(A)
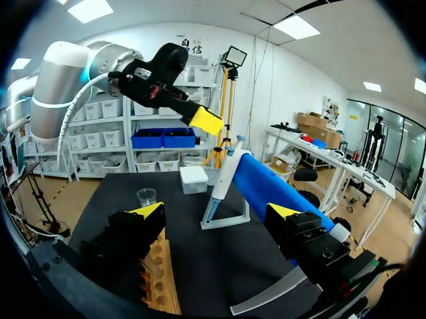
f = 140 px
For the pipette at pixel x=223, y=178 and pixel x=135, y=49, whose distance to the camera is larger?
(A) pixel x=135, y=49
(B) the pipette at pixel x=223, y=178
A
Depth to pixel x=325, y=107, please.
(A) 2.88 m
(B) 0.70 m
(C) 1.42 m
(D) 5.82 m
A
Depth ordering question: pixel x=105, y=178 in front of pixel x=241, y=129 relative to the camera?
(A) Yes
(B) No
A
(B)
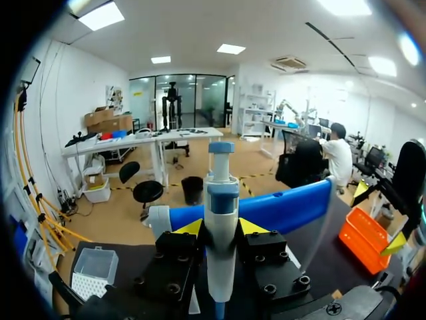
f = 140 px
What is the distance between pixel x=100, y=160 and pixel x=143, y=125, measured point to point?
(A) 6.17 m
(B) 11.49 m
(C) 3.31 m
C
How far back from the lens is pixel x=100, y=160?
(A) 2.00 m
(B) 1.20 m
A
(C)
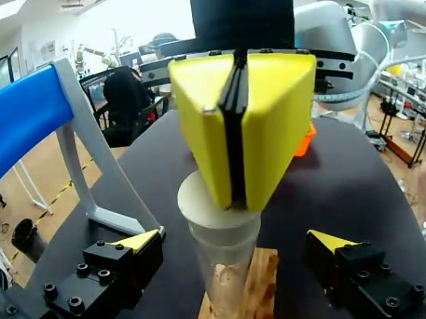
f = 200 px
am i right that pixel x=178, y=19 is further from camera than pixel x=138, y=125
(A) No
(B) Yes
B
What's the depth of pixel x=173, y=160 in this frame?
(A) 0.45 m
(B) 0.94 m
A
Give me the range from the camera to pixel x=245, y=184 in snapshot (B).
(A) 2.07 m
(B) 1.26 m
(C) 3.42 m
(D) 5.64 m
A
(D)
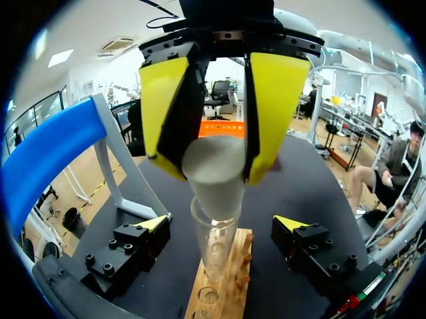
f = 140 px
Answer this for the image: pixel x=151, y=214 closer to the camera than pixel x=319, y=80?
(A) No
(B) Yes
B
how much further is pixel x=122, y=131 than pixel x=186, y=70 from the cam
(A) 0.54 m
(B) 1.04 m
B
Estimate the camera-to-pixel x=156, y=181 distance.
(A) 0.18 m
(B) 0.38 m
B
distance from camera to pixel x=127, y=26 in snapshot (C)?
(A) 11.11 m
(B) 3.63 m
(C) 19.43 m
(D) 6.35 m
B
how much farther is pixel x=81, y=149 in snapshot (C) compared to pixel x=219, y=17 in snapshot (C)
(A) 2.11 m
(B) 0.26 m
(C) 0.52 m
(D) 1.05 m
A
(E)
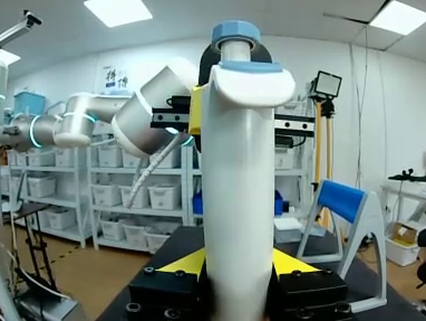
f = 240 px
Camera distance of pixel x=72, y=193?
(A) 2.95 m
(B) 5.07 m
A
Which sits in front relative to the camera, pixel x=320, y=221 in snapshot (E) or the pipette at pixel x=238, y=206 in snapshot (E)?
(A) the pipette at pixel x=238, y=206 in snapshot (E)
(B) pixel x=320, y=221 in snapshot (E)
A
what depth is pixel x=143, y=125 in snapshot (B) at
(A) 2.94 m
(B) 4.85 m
B
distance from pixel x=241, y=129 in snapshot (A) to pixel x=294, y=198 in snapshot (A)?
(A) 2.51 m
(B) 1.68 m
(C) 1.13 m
A
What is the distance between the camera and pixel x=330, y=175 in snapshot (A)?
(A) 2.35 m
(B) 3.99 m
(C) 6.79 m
A
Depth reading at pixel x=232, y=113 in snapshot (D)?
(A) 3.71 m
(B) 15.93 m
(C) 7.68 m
A
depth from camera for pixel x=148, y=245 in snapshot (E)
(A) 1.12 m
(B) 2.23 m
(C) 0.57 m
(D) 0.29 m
B
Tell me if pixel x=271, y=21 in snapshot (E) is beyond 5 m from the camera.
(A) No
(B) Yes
A
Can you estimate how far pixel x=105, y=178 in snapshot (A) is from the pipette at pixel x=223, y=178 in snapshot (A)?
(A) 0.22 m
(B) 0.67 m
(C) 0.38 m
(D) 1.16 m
B
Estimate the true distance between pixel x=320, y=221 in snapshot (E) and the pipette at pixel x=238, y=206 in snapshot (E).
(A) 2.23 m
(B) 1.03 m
A
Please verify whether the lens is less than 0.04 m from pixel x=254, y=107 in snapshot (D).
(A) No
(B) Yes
A
